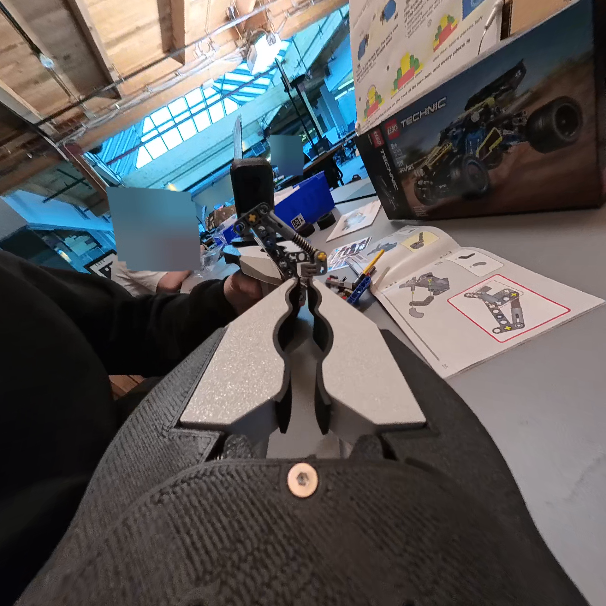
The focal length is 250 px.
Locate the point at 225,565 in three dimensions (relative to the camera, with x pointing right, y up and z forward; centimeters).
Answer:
(-1.2, -4.1, 4.0)

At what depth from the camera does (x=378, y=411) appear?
66 mm

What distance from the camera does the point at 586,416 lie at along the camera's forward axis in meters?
0.12

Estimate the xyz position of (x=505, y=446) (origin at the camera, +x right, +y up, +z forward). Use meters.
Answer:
(0.099, -0.070, 0.124)

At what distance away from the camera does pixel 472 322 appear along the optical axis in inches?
7.39

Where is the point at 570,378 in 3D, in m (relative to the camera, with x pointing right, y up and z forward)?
(0.139, -0.039, 0.132)

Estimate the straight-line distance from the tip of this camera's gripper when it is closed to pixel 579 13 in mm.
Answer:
241

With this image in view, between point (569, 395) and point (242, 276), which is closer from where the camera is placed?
point (569, 395)

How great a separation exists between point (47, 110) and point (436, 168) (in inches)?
226.31

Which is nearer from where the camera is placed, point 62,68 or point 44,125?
point 62,68

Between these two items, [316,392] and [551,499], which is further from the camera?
[551,499]

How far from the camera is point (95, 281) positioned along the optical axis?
0.39 m

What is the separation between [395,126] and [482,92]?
10.1 centimetres

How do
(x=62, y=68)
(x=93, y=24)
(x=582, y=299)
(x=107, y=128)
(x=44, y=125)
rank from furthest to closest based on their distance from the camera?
(x=107, y=128) → (x=44, y=125) → (x=62, y=68) → (x=93, y=24) → (x=582, y=299)

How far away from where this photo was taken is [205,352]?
8.4 cm

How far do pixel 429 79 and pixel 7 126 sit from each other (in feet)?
18.08

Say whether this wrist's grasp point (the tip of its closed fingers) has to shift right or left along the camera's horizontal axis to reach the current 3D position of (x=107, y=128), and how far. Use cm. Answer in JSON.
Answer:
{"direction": "left", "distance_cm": 314.4}

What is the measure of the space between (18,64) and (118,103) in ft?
3.67

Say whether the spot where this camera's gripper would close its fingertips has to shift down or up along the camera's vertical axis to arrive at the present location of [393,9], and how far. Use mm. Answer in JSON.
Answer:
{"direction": "up", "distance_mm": 448}

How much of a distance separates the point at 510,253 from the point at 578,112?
10.5 centimetres

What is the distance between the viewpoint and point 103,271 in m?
1.76

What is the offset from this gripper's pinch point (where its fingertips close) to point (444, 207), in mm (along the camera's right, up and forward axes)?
(180, 107, 171)

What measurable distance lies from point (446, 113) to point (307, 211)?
49.5 cm

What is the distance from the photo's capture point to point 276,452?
19.1 cm

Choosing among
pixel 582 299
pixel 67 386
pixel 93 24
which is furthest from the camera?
pixel 93 24

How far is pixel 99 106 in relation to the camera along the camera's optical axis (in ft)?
12.99

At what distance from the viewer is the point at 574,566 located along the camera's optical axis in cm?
8.9
